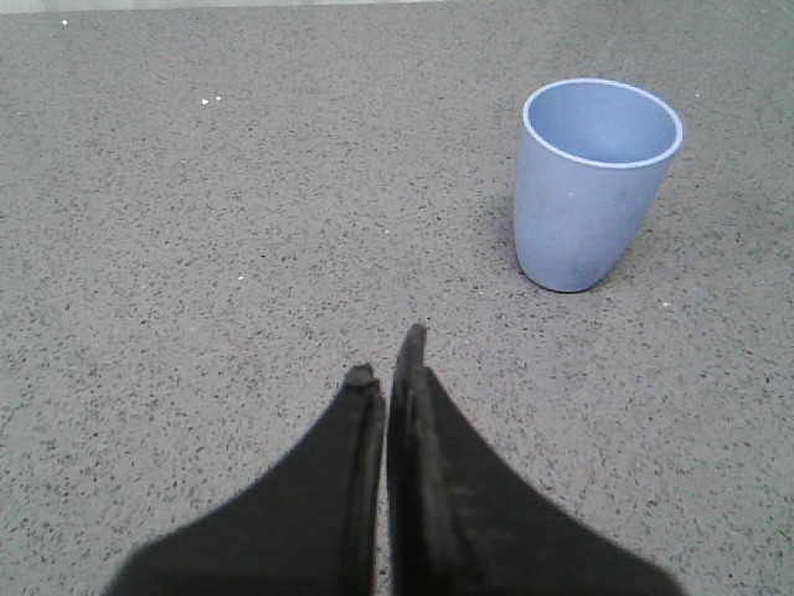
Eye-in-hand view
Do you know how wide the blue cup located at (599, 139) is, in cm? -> It measures about 7.3cm.
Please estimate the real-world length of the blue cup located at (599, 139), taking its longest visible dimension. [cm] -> It's 11.8cm long.
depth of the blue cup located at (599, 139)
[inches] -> Roughly 13.9in from the viewpoint.
